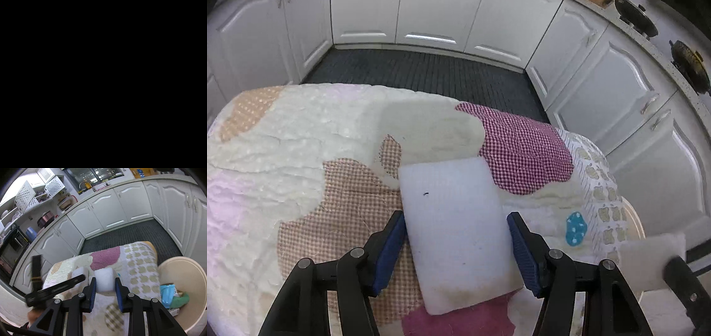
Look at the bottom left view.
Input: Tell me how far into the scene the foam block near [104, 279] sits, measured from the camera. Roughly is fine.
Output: about 101 millimetres
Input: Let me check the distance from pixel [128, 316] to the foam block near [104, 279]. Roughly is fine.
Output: about 106 millimetres
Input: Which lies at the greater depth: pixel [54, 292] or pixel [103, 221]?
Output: pixel [103, 221]
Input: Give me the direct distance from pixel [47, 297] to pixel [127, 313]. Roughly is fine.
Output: about 160 millimetres
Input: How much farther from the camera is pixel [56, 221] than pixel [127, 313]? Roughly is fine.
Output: about 822 millimetres
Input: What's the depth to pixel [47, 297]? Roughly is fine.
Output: about 108 millimetres
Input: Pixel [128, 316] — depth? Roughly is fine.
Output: about 127 millimetres
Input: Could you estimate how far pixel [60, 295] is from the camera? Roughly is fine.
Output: about 262 millimetres
